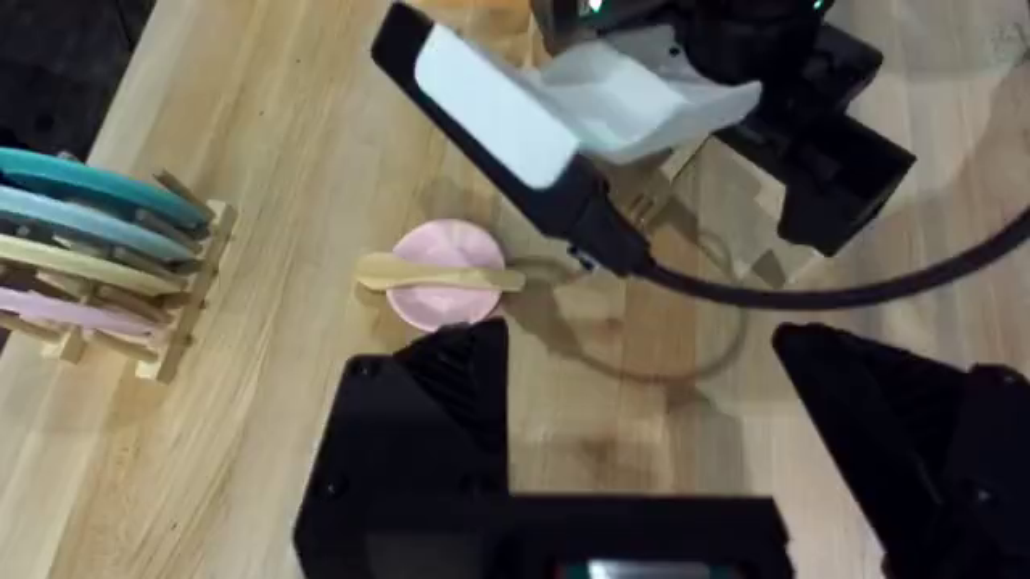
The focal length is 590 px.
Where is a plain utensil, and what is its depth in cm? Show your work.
Pixel: (438, 275)
Endpoints: (354, 272), (522, 272)
Apparent span = 522 - 354 = 168 px
Actual span: about 10.8 cm
Distance = focal length * actual span / apparent span = 590 * 10.8 / 168 = 37.9 cm
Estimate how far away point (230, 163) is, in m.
0.435
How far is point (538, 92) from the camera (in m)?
0.217
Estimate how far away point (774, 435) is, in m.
0.349
